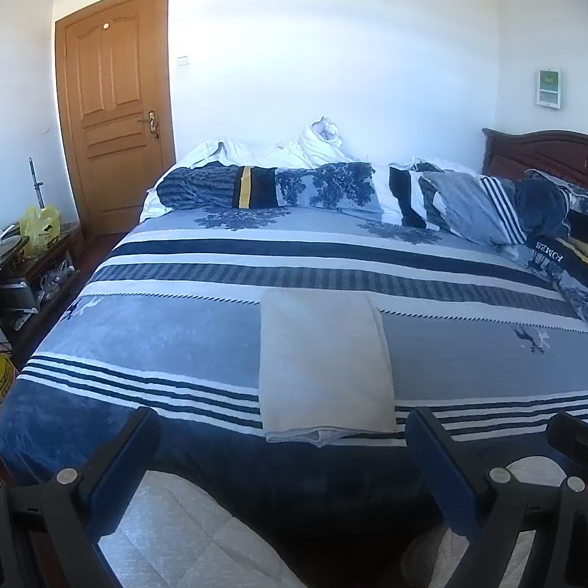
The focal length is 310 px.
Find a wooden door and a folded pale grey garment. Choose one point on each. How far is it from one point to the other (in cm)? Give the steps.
Wooden door: at (115, 111), depth ≈ 164.2 cm
Folded pale grey garment: at (323, 362), depth ≈ 50.7 cm
Difference across the image ≈ 210.1 cm
Depth difference = 164.2 − 50.7 = 113.5 cm
Distance = √(difference across the image² + depth difference²) = √(210.1² + 113.5²) = 238.8 cm
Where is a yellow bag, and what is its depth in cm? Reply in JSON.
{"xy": [39, 229], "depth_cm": 118.9}
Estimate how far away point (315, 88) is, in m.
1.608
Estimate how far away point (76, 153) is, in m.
1.819
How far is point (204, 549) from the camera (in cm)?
24.5
